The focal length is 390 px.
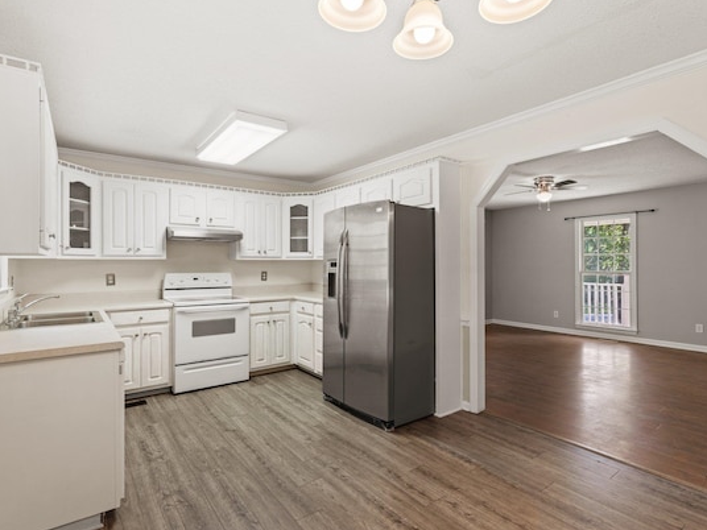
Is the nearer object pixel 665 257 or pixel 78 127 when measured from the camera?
pixel 78 127

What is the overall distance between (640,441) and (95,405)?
3.65 metres

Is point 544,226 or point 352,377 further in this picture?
point 544,226

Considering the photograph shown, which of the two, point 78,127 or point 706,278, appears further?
point 706,278

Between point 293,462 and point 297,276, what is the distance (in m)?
3.24

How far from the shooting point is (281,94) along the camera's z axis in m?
2.76

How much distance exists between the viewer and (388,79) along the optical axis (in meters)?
2.55

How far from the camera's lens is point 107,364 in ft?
6.50

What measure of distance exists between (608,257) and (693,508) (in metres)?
5.71

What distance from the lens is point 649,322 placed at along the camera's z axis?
6422 millimetres

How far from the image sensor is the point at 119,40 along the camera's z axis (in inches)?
83.2

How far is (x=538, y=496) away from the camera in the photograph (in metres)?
2.24

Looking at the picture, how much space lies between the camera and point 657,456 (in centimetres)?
269

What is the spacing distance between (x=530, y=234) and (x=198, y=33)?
751 cm

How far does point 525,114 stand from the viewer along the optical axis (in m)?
3.09

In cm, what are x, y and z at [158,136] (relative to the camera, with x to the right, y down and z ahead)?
(-182, -120, 363)

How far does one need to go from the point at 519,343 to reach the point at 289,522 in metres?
5.52

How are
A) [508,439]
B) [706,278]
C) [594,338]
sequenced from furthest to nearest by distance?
[594,338] > [706,278] > [508,439]

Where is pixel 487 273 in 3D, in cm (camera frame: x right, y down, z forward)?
(302, 20, 876)

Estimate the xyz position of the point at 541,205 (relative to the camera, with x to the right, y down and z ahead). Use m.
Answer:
(3.73, -1.19, 7.72)

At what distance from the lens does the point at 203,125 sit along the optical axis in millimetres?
3349

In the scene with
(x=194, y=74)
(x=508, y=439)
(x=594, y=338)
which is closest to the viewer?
(x=194, y=74)

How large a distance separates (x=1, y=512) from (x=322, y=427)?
1955mm
